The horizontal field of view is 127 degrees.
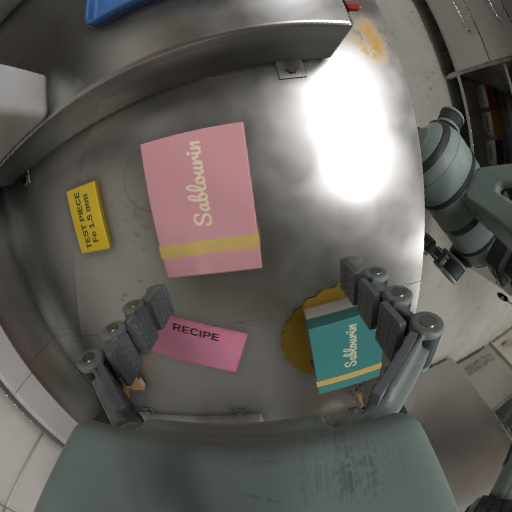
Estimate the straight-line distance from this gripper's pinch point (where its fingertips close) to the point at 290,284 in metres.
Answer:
0.110

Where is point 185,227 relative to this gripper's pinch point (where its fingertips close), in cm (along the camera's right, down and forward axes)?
(-5.7, -4.4, 3.8)

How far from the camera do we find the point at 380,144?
0.194 metres

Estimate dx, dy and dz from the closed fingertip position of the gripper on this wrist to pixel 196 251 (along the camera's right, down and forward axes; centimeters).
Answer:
(-4.9, -2.4, 4.5)

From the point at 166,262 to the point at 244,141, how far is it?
0.406 feet

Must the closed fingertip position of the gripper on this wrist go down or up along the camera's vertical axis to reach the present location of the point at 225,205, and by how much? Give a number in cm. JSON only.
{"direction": "up", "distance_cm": 6.1}

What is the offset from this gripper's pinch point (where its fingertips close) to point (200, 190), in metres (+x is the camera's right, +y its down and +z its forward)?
(-0.042, -0.073, 0.027)

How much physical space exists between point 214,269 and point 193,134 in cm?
11.6

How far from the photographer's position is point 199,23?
0.101 m

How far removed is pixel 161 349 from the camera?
28.6cm

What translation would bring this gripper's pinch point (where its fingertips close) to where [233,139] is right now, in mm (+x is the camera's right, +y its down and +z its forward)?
(-15, -110, 13)

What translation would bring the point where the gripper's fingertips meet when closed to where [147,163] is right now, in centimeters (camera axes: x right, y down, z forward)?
(-8.8, -9.7, 1.8)

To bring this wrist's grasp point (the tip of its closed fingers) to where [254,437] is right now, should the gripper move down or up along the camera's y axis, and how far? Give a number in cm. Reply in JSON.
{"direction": "down", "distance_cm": 1.7}

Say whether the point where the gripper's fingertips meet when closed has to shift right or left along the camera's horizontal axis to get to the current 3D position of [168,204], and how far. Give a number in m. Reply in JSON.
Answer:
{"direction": "left", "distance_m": 0.070}

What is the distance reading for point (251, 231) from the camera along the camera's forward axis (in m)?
0.188

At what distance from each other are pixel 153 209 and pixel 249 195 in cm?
8.3

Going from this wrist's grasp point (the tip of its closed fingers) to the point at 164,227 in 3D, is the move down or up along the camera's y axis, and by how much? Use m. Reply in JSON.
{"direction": "up", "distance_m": 0.045}

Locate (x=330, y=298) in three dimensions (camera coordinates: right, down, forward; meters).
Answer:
(0.086, 0.049, 0.254)

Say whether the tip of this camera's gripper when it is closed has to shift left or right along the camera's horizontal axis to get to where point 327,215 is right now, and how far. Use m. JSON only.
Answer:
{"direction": "right", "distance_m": 0.075}

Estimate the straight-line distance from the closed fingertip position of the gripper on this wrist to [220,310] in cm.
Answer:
12.9
